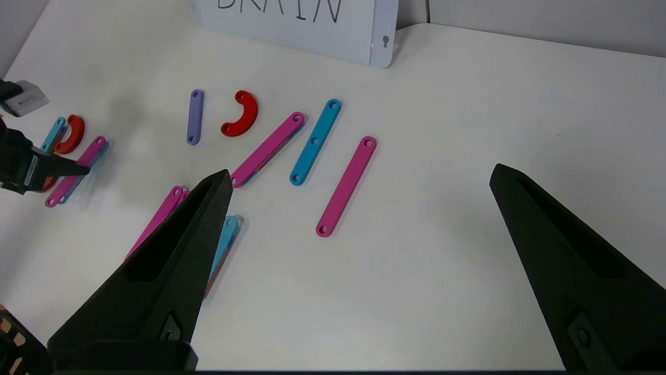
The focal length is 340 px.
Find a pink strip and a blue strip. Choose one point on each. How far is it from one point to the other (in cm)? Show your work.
Pink strip: at (366, 147), depth ≈ 39.6 cm
Blue strip: at (331, 110), depth ≈ 42.3 cm
Gap across the image ≈ 6.5 cm
Depth gap = 42.3 - 39.6 = 2.7 cm
Distance = sqrt(gap across the image^2 + depth gap^2) = sqrt(6.5^2 + 2.7^2) = 7.0 cm
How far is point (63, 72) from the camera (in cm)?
64.1
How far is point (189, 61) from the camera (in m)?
0.538
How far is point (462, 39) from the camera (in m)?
0.400
